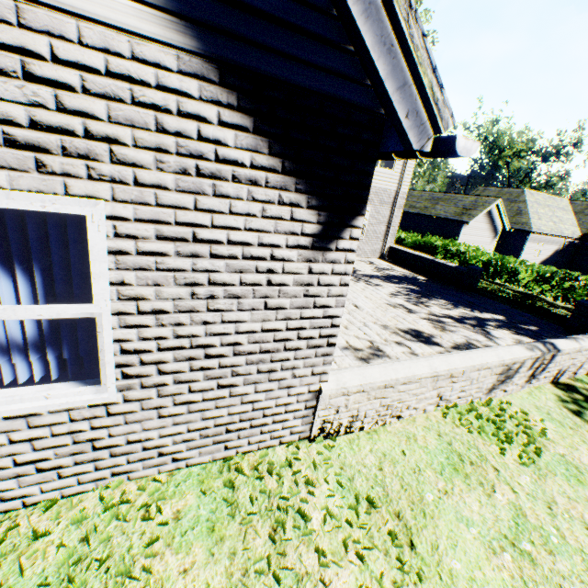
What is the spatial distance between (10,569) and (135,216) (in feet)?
8.68

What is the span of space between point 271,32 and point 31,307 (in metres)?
2.43

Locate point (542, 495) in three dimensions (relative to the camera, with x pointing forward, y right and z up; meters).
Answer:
(3.34, 2.82, -2.29)

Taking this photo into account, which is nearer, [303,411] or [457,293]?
[303,411]

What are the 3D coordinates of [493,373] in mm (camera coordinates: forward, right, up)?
(4828, 3282, -1305)

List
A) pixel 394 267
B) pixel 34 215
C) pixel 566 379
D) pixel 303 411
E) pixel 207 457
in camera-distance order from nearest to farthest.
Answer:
pixel 34 215 < pixel 207 457 < pixel 303 411 < pixel 566 379 < pixel 394 267

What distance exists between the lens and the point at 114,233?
201cm

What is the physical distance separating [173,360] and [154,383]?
0.26 m

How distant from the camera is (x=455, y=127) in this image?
37.7 meters

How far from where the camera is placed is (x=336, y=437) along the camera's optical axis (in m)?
3.74

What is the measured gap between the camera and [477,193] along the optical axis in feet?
124

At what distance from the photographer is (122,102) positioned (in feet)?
5.84

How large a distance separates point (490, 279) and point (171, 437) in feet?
75.4

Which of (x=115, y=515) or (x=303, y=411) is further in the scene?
(x=303, y=411)

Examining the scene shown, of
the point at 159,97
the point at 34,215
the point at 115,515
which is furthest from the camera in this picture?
the point at 115,515

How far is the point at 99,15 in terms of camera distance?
161cm

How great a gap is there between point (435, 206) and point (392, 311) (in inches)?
958

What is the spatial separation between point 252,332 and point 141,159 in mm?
1598

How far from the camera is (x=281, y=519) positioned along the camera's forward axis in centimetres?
260

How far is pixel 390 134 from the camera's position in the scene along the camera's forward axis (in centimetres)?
246

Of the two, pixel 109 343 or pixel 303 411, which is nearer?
pixel 109 343

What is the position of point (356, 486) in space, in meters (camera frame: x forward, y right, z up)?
(3.11, 0.66, -2.04)

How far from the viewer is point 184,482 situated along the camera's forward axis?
2844 mm
